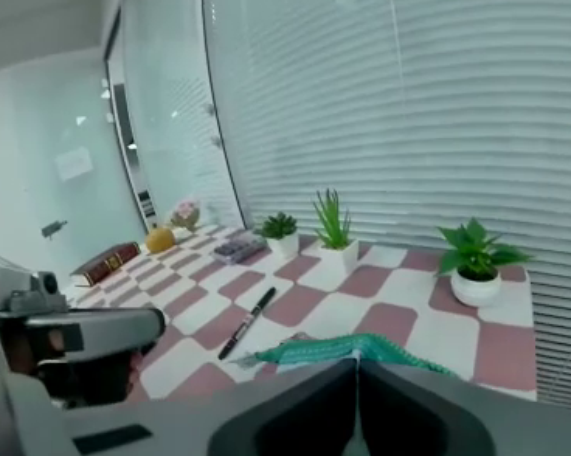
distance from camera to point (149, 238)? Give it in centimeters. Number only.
76.9

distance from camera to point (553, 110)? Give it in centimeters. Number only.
16.4

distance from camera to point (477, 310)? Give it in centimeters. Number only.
20.2

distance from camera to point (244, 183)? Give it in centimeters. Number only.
74.1

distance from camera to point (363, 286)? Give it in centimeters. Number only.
32.4

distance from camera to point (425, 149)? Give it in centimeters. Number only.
33.0

